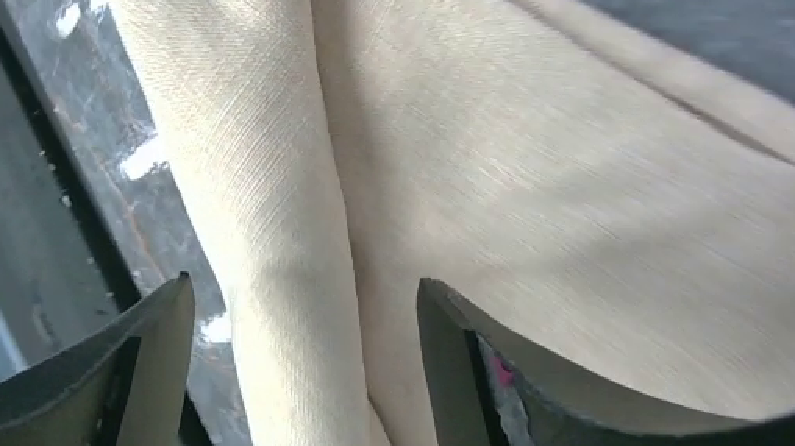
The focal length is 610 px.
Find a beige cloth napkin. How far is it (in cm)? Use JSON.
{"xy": [386, 113], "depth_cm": 17.3}
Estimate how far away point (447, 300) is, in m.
0.13
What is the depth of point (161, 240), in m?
0.25
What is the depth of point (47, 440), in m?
0.07
